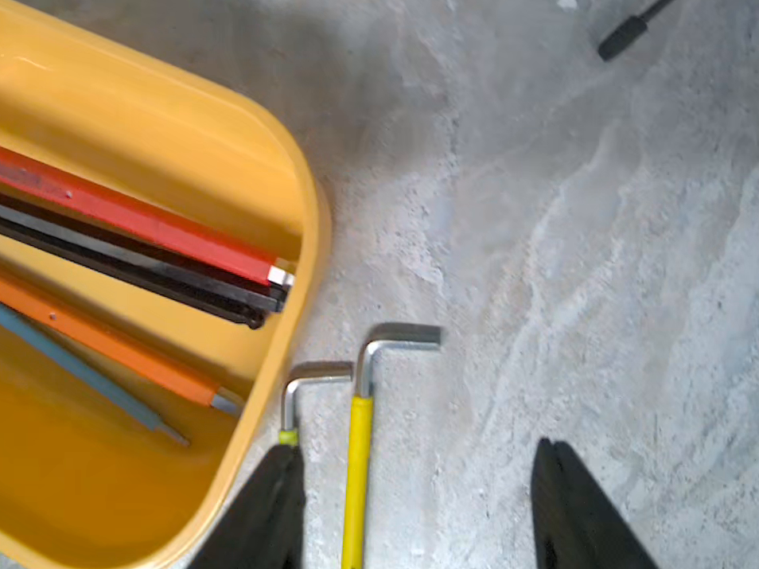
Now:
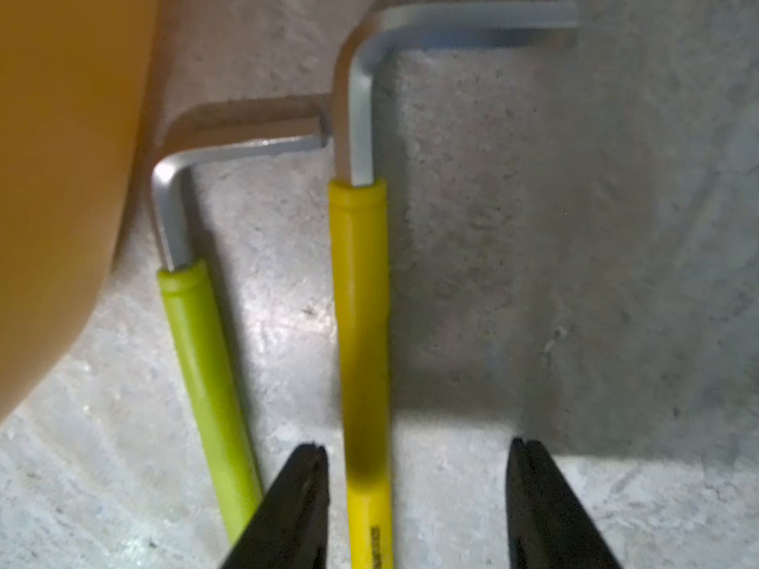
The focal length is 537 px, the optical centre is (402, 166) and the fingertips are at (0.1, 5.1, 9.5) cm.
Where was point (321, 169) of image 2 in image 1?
[349, 390]
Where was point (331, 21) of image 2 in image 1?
[358, 334]
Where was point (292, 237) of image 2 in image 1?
[333, 420]
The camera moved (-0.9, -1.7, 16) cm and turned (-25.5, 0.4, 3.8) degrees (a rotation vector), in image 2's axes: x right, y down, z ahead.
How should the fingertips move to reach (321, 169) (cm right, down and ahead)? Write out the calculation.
In image 1: (349, 390)
Lens distortion: small, but non-square pixels can throw off triangulation
Depth: about 8.9 cm
Right of the camera = (x - centre x) * depth / focal length = (321 - 402) * 8.9 / 537 = -1.3 cm
Down from the camera = (y - centre y) * depth / focal length = (169 - 166) * 8.9 / 537 = 0.0 cm
From the fingertips = (right, down, depth) - fingertips = (-1.3, 0.0, 8.9) - (0.1, 5.1, 9.5) = (-1.4, -5.1, -0.6) cm
Between the fingers? no
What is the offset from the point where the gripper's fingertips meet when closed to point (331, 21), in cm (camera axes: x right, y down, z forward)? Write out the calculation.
In image 1: (358, 334)
Lens distortion: small, but non-square pixels can throw off triangulation
Depth: about 8.2 cm
Right of the camera = (x - centre x) * depth / focal length = (331 - 402) * 8.2 / 537 = -1.1 cm
Down from the camera = (y - centre y) * depth / focal length = (21 - 166) * 8.2 / 537 = -2.2 cm
From the fingertips = (right, down, depth) - fingertips = (-1.1, -2.2, 8.2) - (0.1, 5.1, 9.5) = (-1.2, -7.3, -1.3) cm
Between the fingers? no
